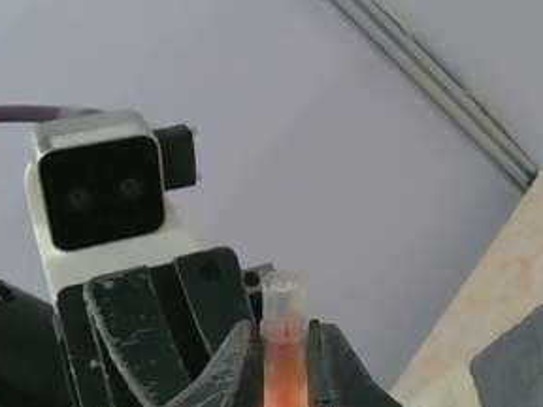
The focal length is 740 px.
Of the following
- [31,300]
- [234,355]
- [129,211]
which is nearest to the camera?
[234,355]

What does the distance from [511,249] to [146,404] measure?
0.704 metres

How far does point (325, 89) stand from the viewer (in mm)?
918

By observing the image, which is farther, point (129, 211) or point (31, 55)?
point (31, 55)

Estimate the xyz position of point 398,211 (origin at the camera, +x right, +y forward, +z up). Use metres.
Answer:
(0.162, 0.933, -0.011)

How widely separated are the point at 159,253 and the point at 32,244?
0.581 meters

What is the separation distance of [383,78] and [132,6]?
31.7 cm

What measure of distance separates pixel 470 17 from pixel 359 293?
13.72 inches

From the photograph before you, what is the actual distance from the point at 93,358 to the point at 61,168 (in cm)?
6.4

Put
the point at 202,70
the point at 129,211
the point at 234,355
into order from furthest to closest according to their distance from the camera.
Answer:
the point at 202,70 > the point at 129,211 > the point at 234,355

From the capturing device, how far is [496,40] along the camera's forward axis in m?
0.836

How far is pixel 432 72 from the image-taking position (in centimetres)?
94.3

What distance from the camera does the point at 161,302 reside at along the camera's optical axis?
0.241 meters

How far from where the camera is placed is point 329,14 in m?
0.926

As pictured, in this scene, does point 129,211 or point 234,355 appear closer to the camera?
point 234,355

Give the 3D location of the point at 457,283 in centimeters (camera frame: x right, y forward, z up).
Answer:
(24.2, 94.5, -10.4)

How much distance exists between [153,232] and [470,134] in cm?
75.8

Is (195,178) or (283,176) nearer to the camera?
(195,178)

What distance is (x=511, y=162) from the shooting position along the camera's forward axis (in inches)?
38.04

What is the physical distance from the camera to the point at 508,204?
0.978 metres

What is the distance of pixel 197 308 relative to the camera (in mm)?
237

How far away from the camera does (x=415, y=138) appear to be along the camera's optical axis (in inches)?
37.30

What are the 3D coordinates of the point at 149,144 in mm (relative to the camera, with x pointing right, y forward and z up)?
(-42, 261, 20)
